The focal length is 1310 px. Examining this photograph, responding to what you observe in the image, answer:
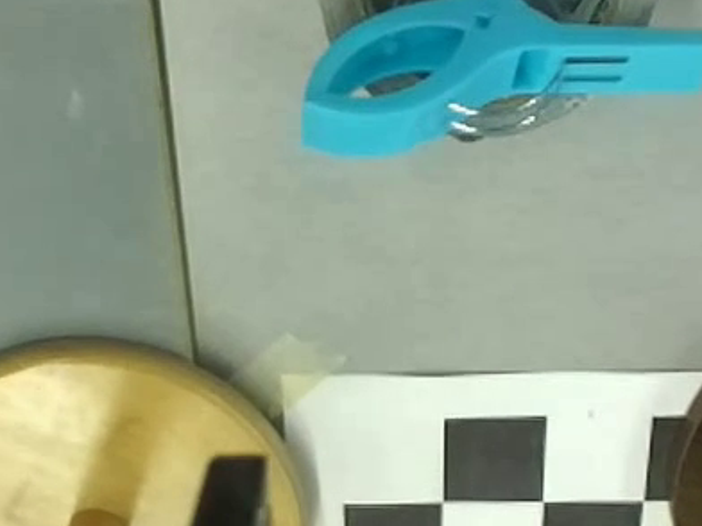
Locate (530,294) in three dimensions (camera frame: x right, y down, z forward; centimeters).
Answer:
(6.7, 1.2, 48.5)

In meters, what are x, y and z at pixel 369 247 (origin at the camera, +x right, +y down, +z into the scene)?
(0.007, -0.005, 0.478)

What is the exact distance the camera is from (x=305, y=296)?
1.600 ft

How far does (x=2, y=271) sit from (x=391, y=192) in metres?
0.146

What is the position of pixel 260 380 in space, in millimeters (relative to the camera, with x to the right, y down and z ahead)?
(-35, 45, 504)

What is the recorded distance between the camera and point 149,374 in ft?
1.589

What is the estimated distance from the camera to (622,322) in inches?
19.26

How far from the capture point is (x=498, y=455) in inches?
20.29

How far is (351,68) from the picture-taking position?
380 mm

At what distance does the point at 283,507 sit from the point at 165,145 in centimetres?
14.9

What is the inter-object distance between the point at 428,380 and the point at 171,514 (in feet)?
0.371

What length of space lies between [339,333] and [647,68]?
16.3 cm

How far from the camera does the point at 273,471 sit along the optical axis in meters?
0.502

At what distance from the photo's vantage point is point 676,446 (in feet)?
1.665

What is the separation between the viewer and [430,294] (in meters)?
0.486

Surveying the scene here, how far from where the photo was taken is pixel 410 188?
0.468m

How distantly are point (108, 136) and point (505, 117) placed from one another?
14.1 cm

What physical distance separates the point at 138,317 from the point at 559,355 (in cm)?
15.9
